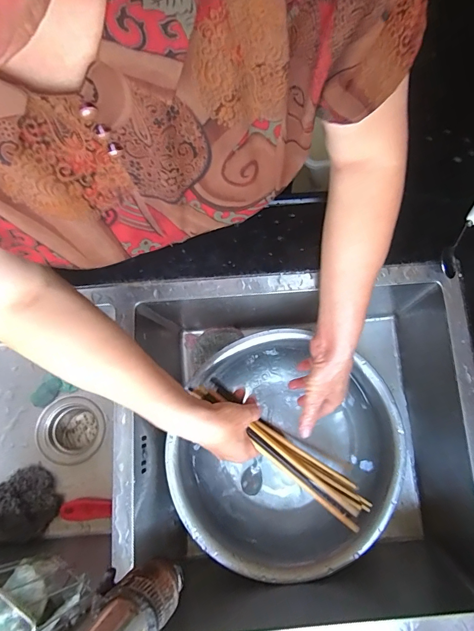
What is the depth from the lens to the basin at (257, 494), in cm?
57.0
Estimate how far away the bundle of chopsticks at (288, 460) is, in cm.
47.9
